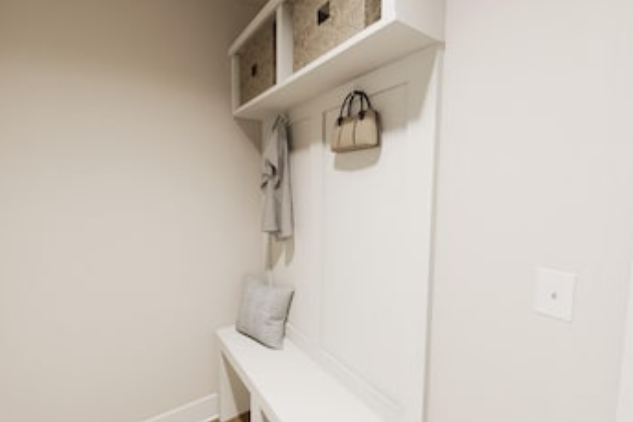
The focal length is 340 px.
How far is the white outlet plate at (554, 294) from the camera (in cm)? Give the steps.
Endpoints: (555, 269), (555, 318)
Physical size ≈ 12.8 cm
Size in the image = 318 − 269 = 49 px
Distance = focal length × physical size / size in the image = 340 × 12.8 / 49 = 88.8 cm
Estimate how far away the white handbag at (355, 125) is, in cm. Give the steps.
Endpoints: (355, 89), (355, 151)
Physical size ≈ 24.2 cm
Size in the image = 151 − 89 = 62 px
Distance = focal length × physical size / size in the image = 340 × 24.2 / 62 = 132.7 cm
